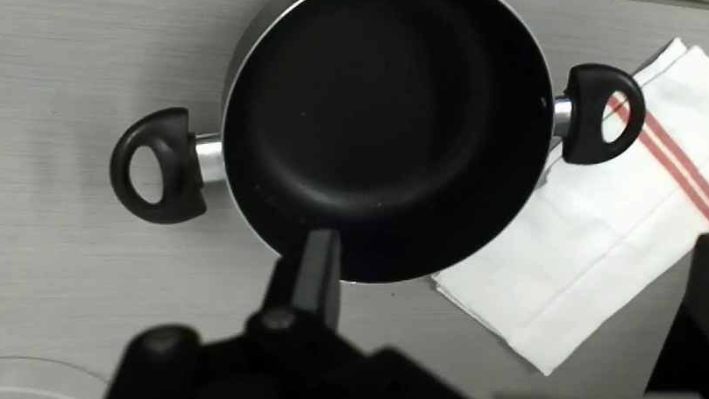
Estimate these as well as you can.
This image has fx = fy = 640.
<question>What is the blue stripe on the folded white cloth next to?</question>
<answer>The cloth has no blue stripe; its stripes are red.</answer>
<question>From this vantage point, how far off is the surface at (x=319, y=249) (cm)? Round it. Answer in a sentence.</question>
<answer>The surface at (x=319, y=249) sits about 15 centimetres away.</answer>
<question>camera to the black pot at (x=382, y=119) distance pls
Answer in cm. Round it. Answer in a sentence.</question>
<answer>The depth is 54 centimetres.</answer>
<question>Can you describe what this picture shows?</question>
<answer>An empty two-handled cooking pot sits on a light grey surface next to a folded striped cloth, with dark gripper parts at the bottom of the view.</answer>
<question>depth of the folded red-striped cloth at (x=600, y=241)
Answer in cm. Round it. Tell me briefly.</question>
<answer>63 centimetres.</answer>
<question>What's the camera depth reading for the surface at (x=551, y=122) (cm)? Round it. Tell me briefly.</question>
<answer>Somewhere near 46 centimetres.</answer>
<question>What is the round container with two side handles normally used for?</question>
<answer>Cooking food</answer>
